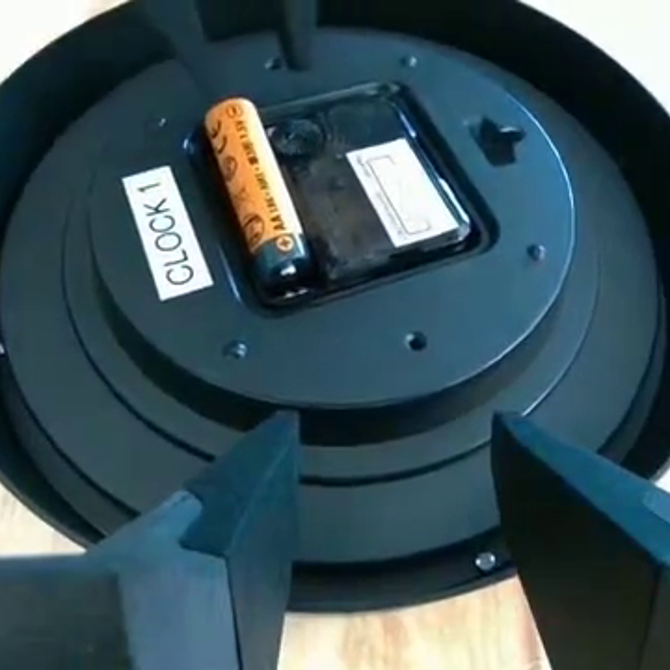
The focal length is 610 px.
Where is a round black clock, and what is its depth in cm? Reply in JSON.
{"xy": [313, 296], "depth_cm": 14.4}
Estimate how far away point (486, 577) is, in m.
0.127
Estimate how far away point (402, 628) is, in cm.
14.2
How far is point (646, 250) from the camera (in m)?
0.170
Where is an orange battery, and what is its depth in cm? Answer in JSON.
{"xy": [252, 196], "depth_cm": 15.0}
